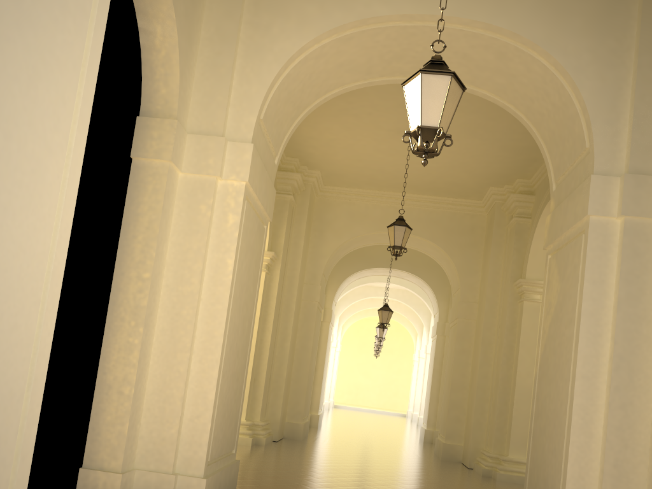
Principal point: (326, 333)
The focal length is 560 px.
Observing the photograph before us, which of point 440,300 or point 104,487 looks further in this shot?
point 440,300

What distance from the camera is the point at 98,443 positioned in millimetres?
5454

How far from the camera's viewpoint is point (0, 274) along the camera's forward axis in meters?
2.33

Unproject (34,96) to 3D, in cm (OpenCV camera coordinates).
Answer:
(-126, -102, 241)

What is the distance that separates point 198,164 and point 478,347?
9196mm

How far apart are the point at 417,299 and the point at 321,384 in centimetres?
1079

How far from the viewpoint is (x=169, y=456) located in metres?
5.69

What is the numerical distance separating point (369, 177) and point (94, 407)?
9846 mm

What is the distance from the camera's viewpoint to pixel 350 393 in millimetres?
40666

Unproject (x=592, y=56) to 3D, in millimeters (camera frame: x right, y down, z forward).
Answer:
(2794, -2906, 5847)

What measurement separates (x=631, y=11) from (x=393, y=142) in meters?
5.91

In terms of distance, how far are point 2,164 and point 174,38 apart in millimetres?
3951

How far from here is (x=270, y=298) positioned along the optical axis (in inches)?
502

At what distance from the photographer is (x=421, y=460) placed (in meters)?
13.3

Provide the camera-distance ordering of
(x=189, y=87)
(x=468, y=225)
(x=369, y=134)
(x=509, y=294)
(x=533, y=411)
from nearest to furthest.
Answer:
(x=189, y=87), (x=533, y=411), (x=369, y=134), (x=509, y=294), (x=468, y=225)

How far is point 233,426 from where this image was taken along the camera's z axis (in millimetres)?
6792

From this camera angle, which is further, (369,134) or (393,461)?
(393,461)

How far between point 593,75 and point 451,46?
64.4 inches

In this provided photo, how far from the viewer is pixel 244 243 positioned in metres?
6.29

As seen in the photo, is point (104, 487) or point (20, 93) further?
point (104, 487)

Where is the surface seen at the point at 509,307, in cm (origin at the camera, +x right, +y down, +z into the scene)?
(404, -58, 1231)

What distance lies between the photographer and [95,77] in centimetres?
286

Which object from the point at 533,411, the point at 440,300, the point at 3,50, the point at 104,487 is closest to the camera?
the point at 3,50
